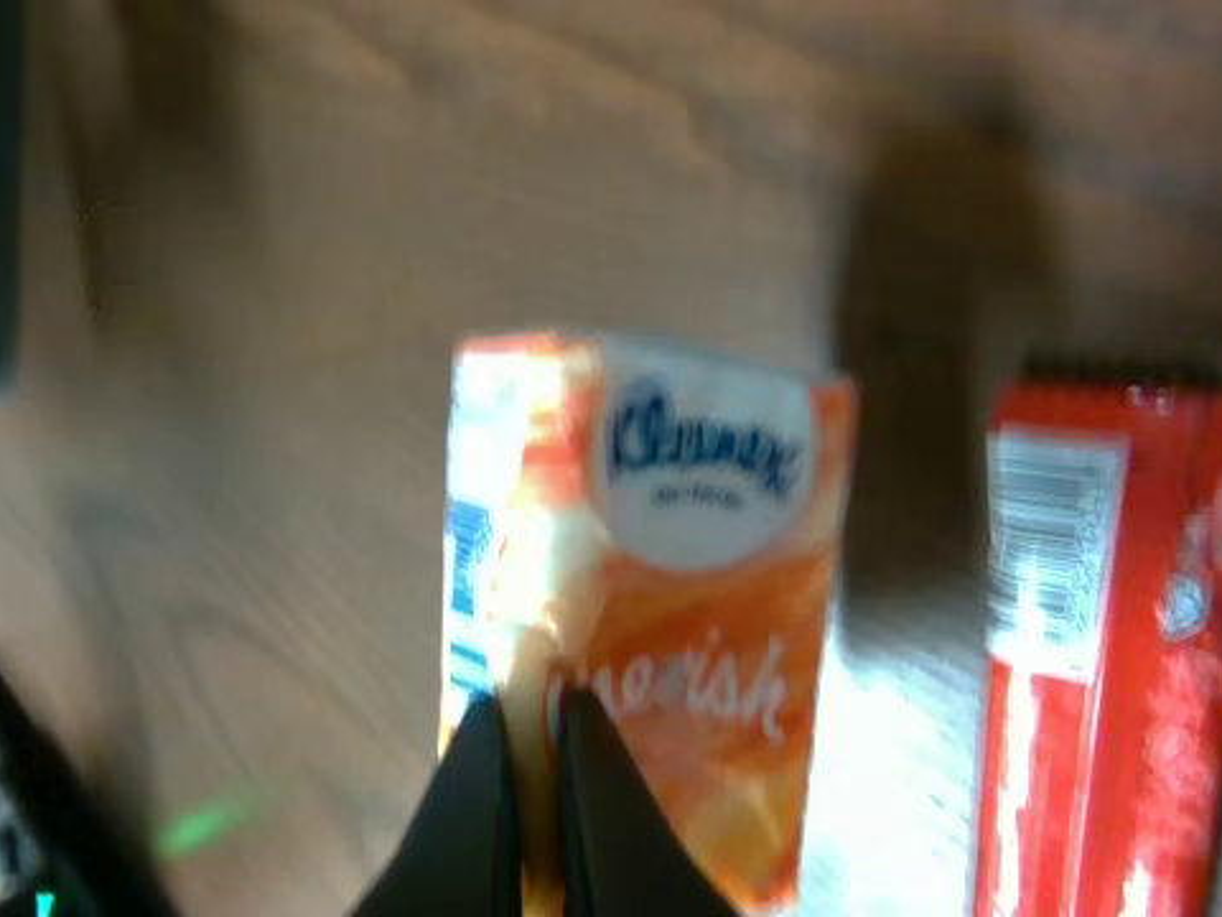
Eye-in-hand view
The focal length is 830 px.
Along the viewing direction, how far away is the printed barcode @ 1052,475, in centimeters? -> Its depth is about 11.5 cm.
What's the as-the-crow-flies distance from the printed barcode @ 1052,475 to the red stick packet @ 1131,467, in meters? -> Around 0.009 m, point to point.
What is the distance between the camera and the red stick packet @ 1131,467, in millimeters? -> I'd say 110 mm.
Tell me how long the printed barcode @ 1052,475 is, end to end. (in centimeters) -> Estimated 3.3 cm.
